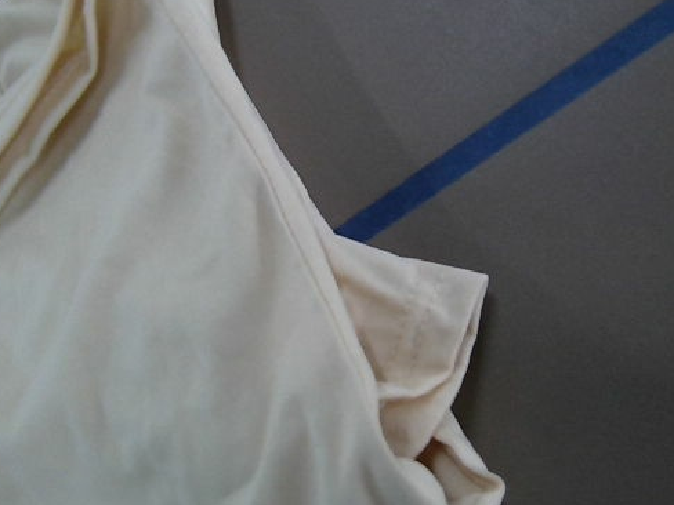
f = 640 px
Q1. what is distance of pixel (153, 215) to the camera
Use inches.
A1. ~9.0in

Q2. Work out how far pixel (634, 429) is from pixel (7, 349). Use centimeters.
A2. ~22.5cm

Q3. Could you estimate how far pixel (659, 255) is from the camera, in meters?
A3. ~0.174m

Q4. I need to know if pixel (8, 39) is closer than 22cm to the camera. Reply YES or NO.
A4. NO

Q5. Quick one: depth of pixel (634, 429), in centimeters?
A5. ~16.9cm

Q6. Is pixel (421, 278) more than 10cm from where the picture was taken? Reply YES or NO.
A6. YES

